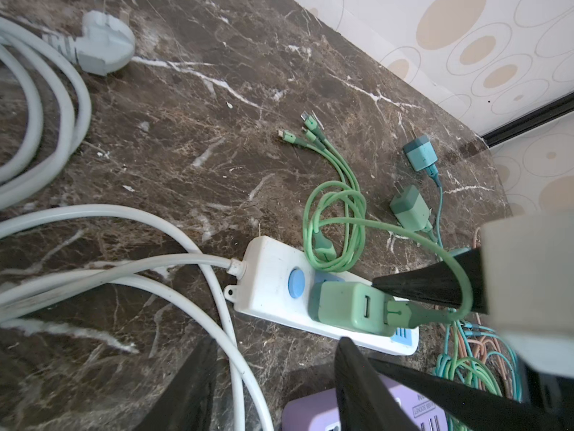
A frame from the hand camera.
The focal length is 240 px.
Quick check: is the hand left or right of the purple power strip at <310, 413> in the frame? left
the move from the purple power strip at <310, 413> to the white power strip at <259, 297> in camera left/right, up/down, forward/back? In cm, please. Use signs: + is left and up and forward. (3.4, 7.4, 0.0)
